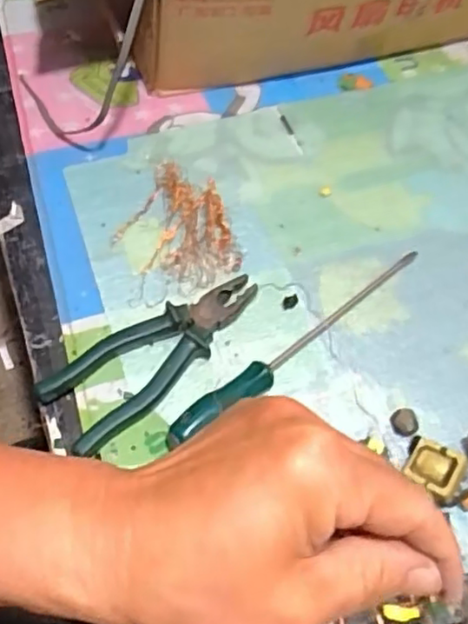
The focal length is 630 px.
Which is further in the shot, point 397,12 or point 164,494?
point 397,12

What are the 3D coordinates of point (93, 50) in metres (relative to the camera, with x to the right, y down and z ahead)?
(-0.171, -0.318, 0.720)

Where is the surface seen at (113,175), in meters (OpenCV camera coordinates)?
(-0.124, -0.142, 0.628)

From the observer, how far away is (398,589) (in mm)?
240

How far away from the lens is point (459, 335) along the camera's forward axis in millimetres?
568

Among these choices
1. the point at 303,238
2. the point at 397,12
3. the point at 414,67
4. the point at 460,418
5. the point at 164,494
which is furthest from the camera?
the point at 414,67

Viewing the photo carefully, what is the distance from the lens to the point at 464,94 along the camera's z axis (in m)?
0.741

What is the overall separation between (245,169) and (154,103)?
13.9cm

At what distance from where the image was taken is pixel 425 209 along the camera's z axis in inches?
25.05

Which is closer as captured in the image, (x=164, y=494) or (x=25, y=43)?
(x=164, y=494)

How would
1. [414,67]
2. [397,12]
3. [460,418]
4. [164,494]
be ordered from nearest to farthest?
[164,494]
[460,418]
[397,12]
[414,67]

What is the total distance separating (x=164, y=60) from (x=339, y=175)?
230 mm

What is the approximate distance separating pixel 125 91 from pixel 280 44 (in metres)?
0.184

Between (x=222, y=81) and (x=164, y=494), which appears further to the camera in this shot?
(x=222, y=81)

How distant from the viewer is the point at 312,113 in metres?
0.710

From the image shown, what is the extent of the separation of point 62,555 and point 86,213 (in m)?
0.430

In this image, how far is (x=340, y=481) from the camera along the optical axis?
0.215 metres

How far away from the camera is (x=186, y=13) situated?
0.591 meters

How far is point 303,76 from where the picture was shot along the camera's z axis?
735 millimetres

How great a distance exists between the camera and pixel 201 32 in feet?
2.040

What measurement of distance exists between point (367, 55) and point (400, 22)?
0.057 metres

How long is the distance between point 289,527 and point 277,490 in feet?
0.036

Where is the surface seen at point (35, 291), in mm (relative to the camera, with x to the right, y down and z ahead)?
(-179, -22, 569)
